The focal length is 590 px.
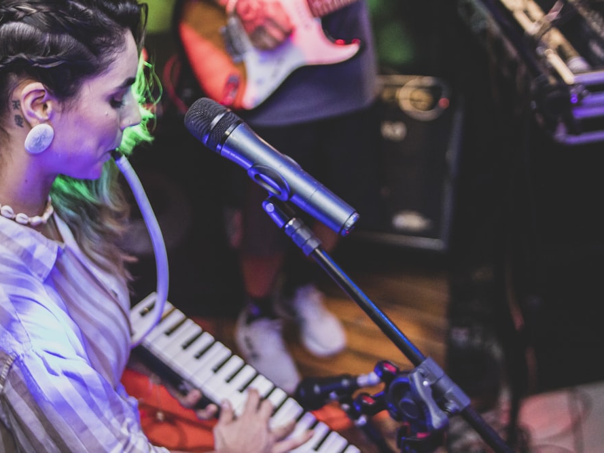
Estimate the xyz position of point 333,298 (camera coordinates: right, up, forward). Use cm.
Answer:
(16, -36, 294)

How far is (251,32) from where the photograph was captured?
6.76 ft

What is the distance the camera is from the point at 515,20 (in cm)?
192

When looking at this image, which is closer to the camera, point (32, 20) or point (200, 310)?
point (32, 20)

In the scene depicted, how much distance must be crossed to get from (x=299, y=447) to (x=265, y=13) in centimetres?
140

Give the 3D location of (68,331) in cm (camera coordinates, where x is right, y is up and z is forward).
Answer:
(-46, -21, 115)

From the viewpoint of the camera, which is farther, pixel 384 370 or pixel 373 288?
pixel 373 288

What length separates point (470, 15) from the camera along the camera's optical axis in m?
2.43

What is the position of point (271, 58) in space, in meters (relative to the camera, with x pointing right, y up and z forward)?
(-0.11, 0.59, 2.07)

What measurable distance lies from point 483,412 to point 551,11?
1506 millimetres

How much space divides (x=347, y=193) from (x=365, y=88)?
44cm

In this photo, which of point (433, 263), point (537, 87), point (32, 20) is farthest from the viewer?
point (433, 263)

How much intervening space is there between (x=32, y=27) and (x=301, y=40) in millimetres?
1133

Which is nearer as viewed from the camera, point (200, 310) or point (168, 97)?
point (168, 97)

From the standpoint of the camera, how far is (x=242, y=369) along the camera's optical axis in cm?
151

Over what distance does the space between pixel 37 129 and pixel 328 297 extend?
2027mm

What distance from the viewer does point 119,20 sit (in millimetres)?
1179

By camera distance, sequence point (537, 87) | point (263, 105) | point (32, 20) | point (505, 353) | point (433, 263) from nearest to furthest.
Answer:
point (32, 20)
point (537, 87)
point (263, 105)
point (505, 353)
point (433, 263)

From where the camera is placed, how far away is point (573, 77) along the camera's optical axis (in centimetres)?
168

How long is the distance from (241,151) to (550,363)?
1899mm

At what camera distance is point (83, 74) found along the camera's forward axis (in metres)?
1.13

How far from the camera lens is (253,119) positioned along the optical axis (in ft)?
6.92

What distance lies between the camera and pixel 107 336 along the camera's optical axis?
1374 mm
